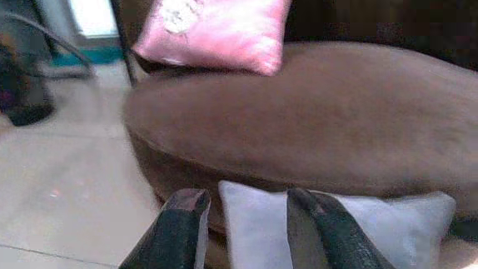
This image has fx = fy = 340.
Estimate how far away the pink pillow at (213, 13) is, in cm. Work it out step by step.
True span: about 24.3 cm
Opposite edges: (153, 7), (284, 22)
Span in the image = sqrt((284 - 153)^2 + (22 - 7)^2) = 132 px
Distance = focal length * true span / span in the image = 340 * 24.3 / 132 = 62.6 cm
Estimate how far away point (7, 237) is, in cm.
90.5
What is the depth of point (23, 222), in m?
0.947
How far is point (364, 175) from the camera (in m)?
0.420
